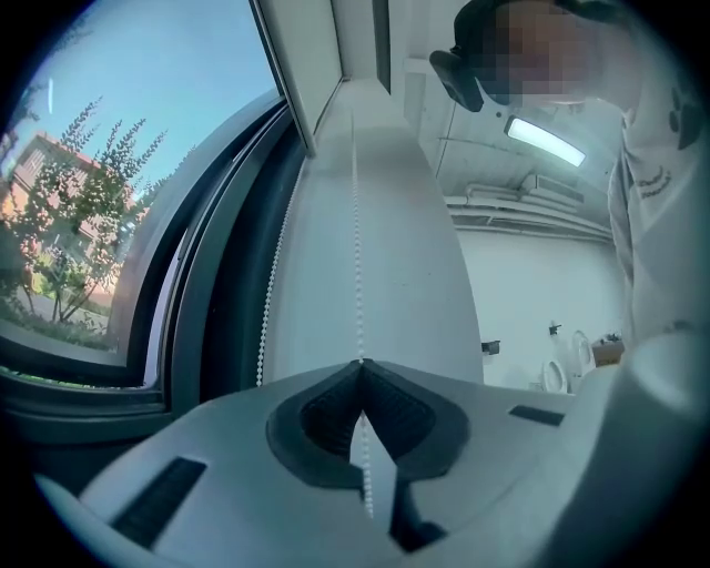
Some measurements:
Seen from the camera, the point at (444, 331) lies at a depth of 14.8 cm.
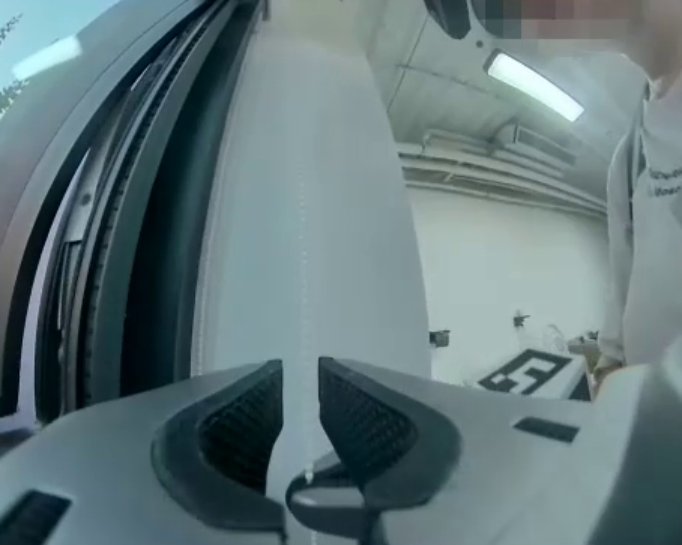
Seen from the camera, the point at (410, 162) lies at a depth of 183.4 cm.
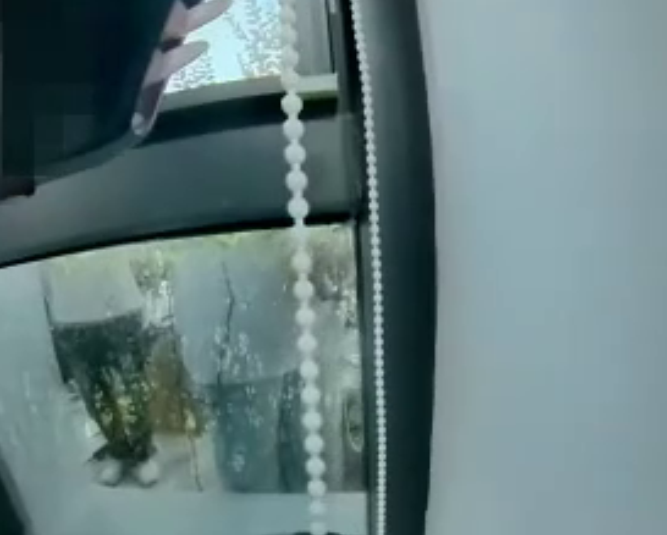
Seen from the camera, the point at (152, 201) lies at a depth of 26.4 cm.
